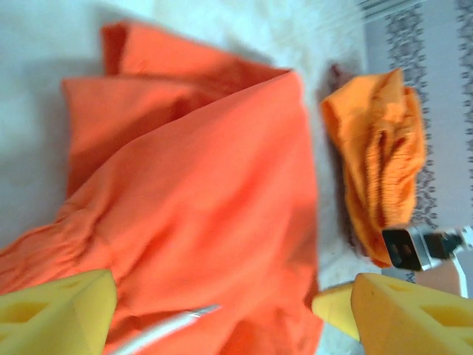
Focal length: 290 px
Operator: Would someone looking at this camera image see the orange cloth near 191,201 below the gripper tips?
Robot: No.
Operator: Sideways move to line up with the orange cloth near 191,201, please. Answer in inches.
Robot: Left: 1 in.
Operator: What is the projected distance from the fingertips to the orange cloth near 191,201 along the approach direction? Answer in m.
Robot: 0.07 m.
